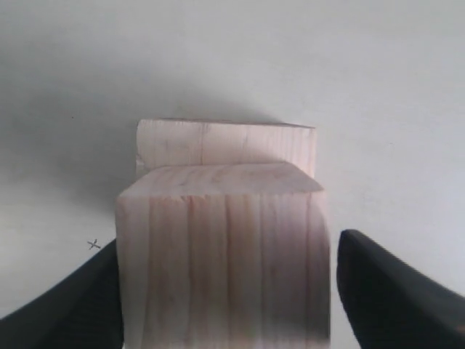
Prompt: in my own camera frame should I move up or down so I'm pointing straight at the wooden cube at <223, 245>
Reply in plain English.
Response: I'd say up.

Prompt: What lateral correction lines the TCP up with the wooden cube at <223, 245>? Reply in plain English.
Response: It's 0.004 m to the left.

